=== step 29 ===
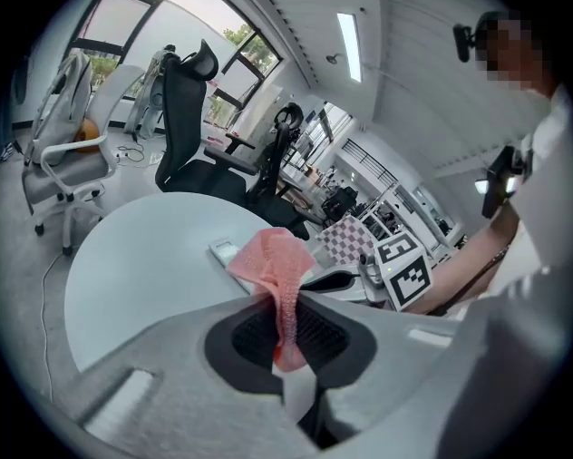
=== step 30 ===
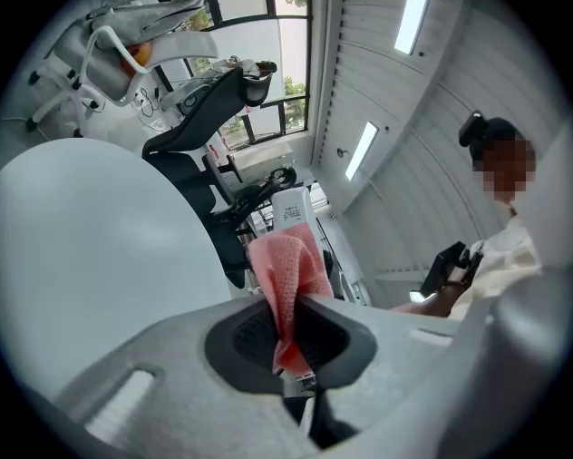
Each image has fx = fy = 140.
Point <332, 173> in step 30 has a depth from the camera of 3.685 m.
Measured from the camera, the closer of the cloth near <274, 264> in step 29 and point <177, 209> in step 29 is the cloth near <274, 264> in step 29.
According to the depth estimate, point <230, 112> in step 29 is 2.457 m from the camera.
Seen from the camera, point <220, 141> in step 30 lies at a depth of 2.335 m.
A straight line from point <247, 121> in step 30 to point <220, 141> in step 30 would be 0.841 m long.
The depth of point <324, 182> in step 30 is 4.190 m.
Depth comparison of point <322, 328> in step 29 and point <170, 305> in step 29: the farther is point <170, 305> in step 29.
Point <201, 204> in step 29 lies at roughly 0.304 m from the camera.
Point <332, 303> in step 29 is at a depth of 0.081 m.
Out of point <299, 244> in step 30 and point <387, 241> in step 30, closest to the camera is point <299, 244> in step 30.
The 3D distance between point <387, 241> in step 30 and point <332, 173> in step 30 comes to 2.343 m.
